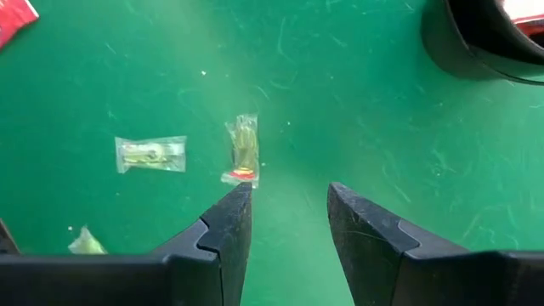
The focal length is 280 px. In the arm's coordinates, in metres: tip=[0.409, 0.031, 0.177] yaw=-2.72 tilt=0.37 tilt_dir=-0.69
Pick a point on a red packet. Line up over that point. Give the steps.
Red packet: at (18, 18)
Where the gripper would land: (310, 165)
Gap right in the image ~ -0.315 m
Gap up in the image ~ 0.157 m
Image right, in the arm's axes = (cos(yaw), sin(yaw)) = (cos(-2.72), sin(-2.72)) = (-0.912, -0.409)
Image up, in the arm's axes = (-sin(yaw), cos(yaw)) = (0.409, -0.912)
Move = gap right * image right + gap up * image up = -0.315 * (-0.912, -0.409) + 0.157 * (0.409, -0.912) = (0.351, -0.014) m
Target = tip + move = (0.409, 0.031) + (0.351, -0.014) = (0.760, 0.017) m
Length of the move = sqrt(0.351**2 + (-0.014)**2) = 0.351 m
Lined up already (within 0.02 m)? 0.351 >= 0.02, so no
